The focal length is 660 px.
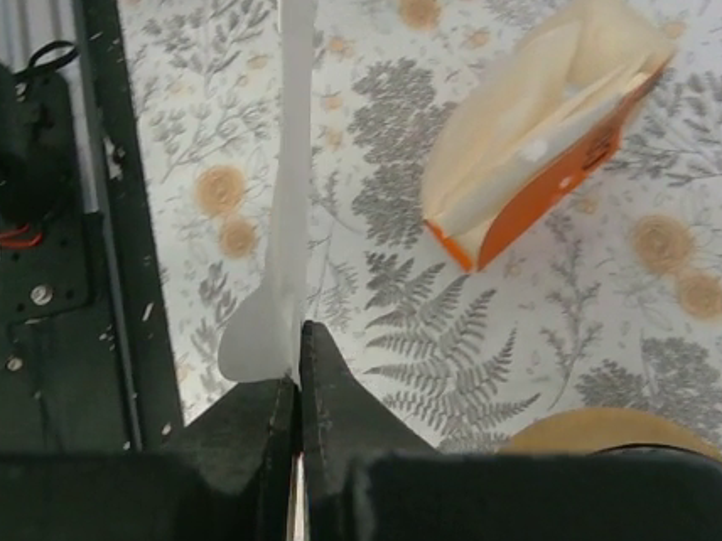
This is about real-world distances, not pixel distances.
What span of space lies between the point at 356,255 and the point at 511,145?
5.27 inches

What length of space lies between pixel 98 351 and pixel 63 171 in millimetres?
142

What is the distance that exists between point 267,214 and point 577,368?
233 millimetres

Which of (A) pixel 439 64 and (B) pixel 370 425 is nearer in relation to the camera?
(B) pixel 370 425

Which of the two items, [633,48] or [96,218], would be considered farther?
[96,218]

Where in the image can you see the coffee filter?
[292,145]

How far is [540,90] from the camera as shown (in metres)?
0.383

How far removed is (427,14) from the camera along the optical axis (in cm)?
49.9

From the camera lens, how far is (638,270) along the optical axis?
1.454 feet

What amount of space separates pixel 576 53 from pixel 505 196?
0.089m

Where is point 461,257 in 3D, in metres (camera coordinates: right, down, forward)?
(0.066, -0.009, 0.447)

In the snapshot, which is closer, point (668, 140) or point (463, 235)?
point (463, 235)

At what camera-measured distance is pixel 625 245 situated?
44.8cm

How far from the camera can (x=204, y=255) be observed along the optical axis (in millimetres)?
474

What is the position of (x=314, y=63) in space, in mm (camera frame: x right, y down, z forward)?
(-36, -159, 499)

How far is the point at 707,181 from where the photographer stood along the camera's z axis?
1.481 feet

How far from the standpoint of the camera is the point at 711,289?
0.436m

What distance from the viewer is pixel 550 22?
35.9cm
